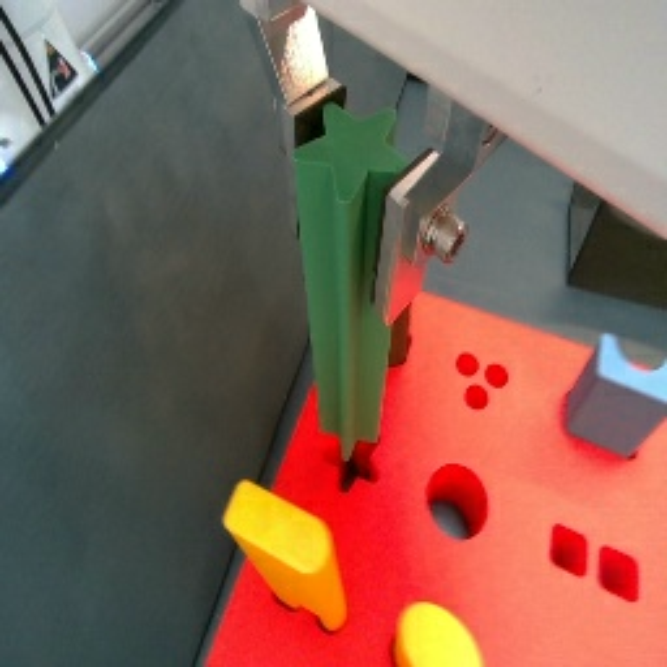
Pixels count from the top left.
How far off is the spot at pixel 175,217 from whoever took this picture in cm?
That's 29.6 centimetres.
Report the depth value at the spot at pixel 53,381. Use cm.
The camera is 23.1 centimetres from the spot at pixel 53,381.
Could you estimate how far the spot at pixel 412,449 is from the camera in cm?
26.1 centimetres from the camera.
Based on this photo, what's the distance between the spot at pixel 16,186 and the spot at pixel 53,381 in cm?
9.1 centimetres
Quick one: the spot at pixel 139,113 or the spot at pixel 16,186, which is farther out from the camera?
Farther: the spot at pixel 139,113
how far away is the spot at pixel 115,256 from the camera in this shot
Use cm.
Looks like 26.5 centimetres.
